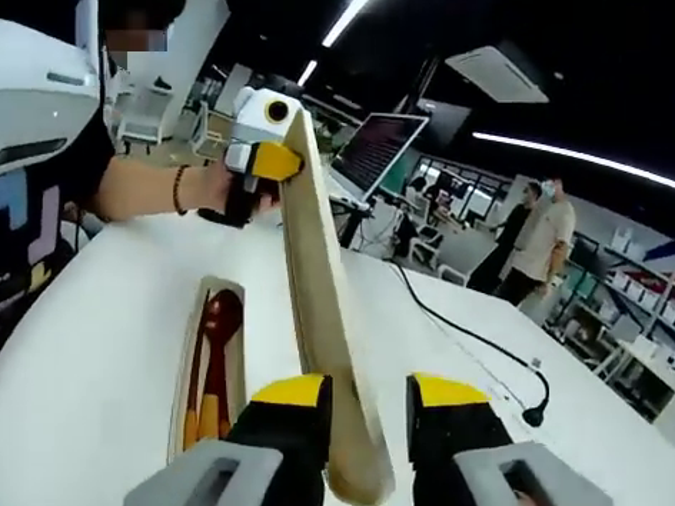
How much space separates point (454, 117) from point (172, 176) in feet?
5.901

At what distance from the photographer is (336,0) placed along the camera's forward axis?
2.875 metres

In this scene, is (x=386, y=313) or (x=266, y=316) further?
(x=386, y=313)

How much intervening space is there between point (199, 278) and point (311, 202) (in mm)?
242

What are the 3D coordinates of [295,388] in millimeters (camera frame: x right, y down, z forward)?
(-16, 47, 98)

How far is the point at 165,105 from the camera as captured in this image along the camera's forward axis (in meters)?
2.555

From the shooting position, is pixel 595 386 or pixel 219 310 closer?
pixel 219 310

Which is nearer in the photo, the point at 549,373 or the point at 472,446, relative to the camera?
the point at 472,446

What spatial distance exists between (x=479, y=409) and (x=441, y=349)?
0.405 metres

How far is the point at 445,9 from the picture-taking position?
0.487m

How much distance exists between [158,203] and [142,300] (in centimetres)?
15.5

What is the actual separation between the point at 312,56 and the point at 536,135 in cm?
419.9

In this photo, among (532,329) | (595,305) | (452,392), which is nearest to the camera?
(452,392)

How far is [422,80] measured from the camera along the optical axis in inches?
28.48

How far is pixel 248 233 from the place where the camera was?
54.9cm

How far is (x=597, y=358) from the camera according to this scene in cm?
287.0

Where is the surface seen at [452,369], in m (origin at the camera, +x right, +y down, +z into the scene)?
(0.167, 0.176, 0.402)

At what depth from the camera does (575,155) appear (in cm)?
283.7

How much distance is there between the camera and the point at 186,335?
0.252 metres

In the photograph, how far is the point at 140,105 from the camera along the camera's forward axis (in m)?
2.427

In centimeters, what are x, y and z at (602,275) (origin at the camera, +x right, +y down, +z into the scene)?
(313.3, 31.3, 256.5)

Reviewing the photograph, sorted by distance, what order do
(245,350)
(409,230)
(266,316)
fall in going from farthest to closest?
(409,230)
(266,316)
(245,350)

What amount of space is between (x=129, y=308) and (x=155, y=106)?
3.284 m
